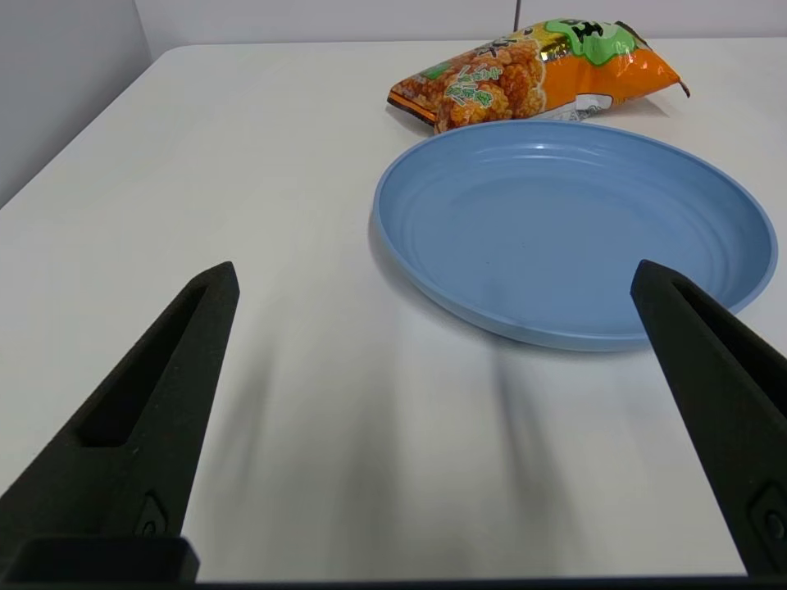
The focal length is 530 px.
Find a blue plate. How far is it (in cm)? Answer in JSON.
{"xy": [574, 222], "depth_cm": 29.4}
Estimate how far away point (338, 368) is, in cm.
22.2
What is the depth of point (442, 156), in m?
0.326
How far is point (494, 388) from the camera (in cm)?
21.3
